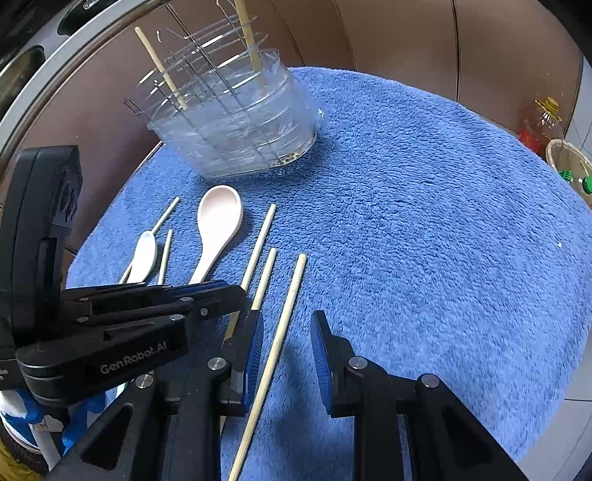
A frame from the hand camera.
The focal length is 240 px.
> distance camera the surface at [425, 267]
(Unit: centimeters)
13.8
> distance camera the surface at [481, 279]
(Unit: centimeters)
12.0
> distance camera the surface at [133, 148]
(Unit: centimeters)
41.9
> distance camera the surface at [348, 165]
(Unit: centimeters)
19.4
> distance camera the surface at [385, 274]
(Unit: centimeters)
14.5
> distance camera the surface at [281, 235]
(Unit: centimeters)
18.5
